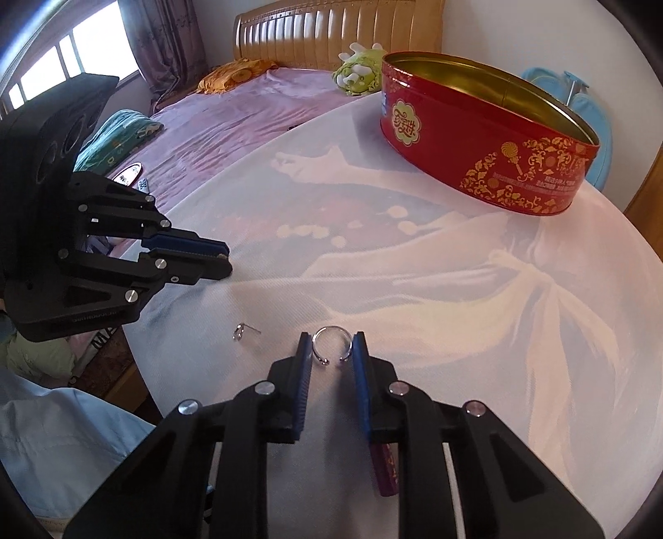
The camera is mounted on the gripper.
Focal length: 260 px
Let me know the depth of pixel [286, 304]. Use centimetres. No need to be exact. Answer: 15 centimetres
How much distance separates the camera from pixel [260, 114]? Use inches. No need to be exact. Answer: 33 inches
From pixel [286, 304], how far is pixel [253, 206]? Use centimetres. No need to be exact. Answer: 10 centimetres
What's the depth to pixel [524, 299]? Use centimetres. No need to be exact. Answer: 14 centimetres
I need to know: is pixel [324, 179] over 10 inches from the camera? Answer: No
